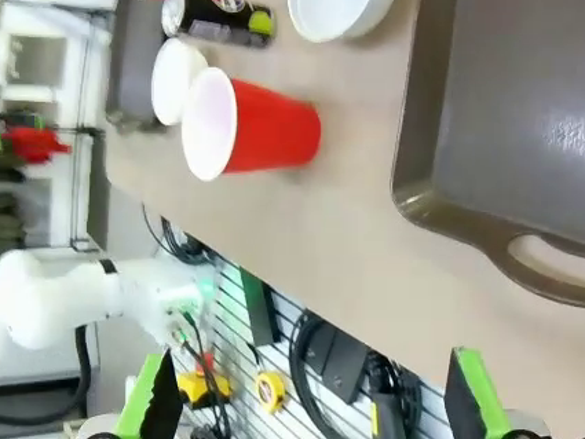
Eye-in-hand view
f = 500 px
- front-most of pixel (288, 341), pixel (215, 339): pixel (288, 341)
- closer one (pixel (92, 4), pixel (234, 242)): pixel (234, 242)
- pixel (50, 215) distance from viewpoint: 439 centimeters
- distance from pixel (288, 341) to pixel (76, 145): 415 centimeters
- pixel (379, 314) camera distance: 42 centimeters
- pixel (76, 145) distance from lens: 430 centimeters
